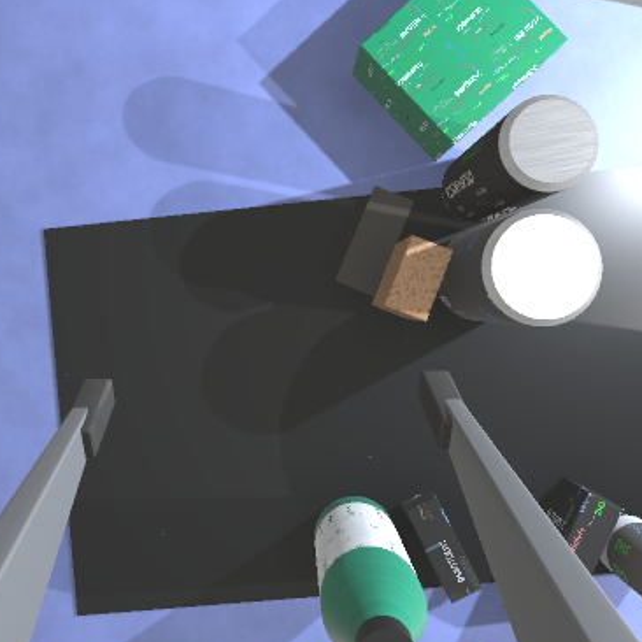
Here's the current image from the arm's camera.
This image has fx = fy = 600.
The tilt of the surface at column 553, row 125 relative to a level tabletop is 0 deg.
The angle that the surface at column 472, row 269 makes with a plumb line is 0 deg.
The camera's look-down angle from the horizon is 87 deg.
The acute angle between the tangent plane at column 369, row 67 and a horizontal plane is 89 deg.
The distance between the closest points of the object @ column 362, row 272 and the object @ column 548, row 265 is 0.03 m.
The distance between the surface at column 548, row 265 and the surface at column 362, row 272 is 0.15 m.
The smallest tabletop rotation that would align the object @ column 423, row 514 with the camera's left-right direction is 63 deg.
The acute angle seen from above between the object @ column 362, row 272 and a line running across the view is 67 deg.
